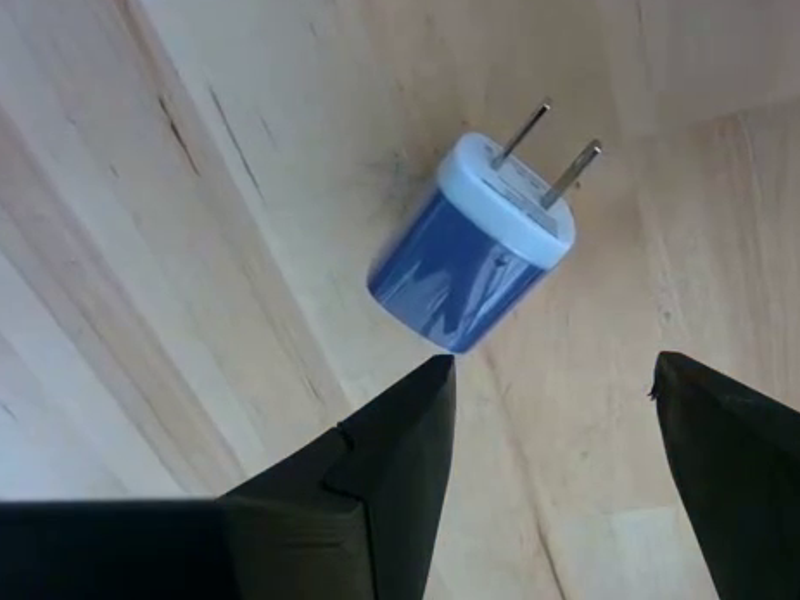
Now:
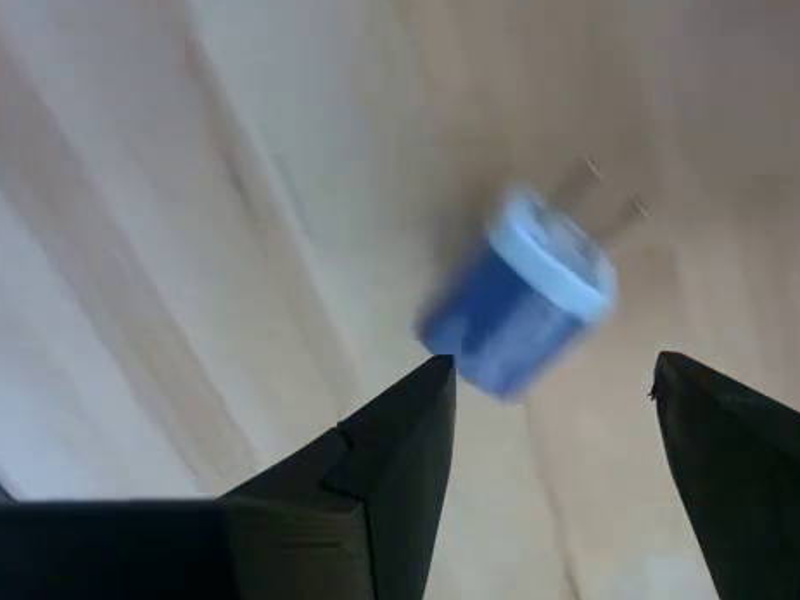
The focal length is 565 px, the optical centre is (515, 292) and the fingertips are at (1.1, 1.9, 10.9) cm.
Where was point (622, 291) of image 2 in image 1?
[581, 236]
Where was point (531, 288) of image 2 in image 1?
[486, 235]
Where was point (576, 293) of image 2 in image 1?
[533, 239]
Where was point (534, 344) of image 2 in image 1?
[491, 295]
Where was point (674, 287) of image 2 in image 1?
[635, 233]
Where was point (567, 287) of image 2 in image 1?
[523, 233]
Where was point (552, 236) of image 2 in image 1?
[506, 180]
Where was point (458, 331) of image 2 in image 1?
[411, 282]
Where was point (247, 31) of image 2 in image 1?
out of view
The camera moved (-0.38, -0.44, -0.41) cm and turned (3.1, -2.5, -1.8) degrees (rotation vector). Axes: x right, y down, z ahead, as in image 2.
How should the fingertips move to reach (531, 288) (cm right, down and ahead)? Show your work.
Match in image 1: (486, 235)
Lens distortion: small
Corrected for the turn = (486, 235) rotated by (-3.1, 2.5, 1.8) degrees = (512, 265)
Parallax in y = 265 - 288 = -23 px
Pixels from centre = 265 - 292 = -27 px
Depth = (focal length * move down - pixels from centre * move ahead) / parallax = (565 * (-0.44) - (-27) * (-0.41)) / (-23) = (-248.6 - 11.07) / (-23) = -259.67 / (-23) = 11.3 cm
Right of the camera = (x - centre x) * depth / focal length = (531 - 515) * 11.3 / 565 = 0.3 cm
Down from the camera = (y - centre y) * depth / focal length = (288 - 292) * 11.3 / 565 = -0.1 cm
From the fingertips = (right, down, depth) - fingertips = (0.3, -0.1, 11.3) - (1.1, 1.9, 10.9) = (-0.8, -2.0, 0.4) cm
Between the fingers? maybe
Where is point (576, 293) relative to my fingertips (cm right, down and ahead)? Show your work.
Match in image 1: (533, 239)
Lens distortion: small
Corrected for the turn = (533, 239) rotated by (-3.1, 2.5, 1.8) degrees = (559, 271)
Parallax in y = 271 - 293 = -22 px
Pixels from centre = 271 - 292 = -21 px
Depth = (focal length * move down - pixels from centre * move ahead) / parallax = (565 * (-0.44) - (-21) * (-0.41)) / (-22) = (-248.6 - 8.61) / (-22) = -257.21 / (-22) = 11.7 cm
Right of the camera = (x - centre x) * depth / focal length = (576 - 515) * 11.7 / 565 = 1.3 cm
Down from the camera = (y - centre y) * depth / focal length = (293 - 292) * 11.7 / 565 = 0.0 cm
From the fingertips = (right, down, depth) - fingertips = (1.3, 0.0, 11.7) - (1.1, 1.9, 10.9) = (0.2, -1.9, 0.8) cm
Between the fingers? maybe
